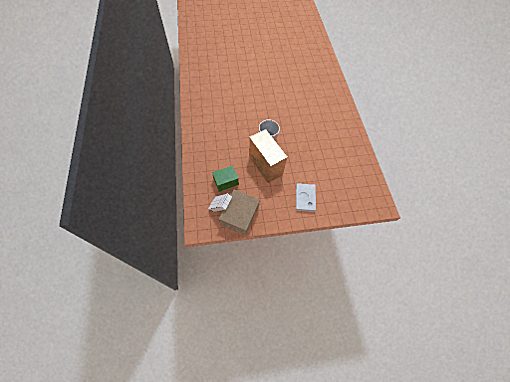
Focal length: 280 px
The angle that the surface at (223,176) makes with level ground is 1°.
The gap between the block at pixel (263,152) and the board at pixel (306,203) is 63 mm.
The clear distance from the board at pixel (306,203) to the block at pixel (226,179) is 208 mm.
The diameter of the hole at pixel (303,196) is 34 mm.
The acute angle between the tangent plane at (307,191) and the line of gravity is 85°.
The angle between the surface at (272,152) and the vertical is 90°.
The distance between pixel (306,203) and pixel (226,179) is 290 mm.
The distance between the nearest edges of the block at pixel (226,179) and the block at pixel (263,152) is 87 mm.
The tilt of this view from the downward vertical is 27°.
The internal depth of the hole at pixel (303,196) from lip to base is 5 mm.
